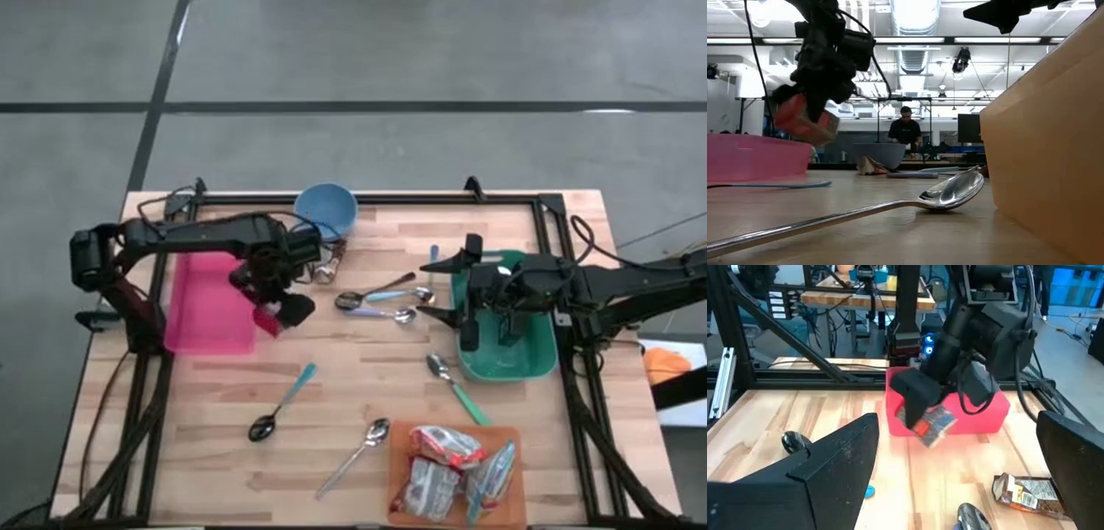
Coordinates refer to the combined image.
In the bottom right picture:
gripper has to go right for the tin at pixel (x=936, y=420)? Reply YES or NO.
NO
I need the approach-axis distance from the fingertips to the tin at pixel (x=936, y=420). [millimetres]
Roughly 265 millimetres
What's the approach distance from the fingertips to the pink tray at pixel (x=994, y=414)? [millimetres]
Roughly 381 millimetres
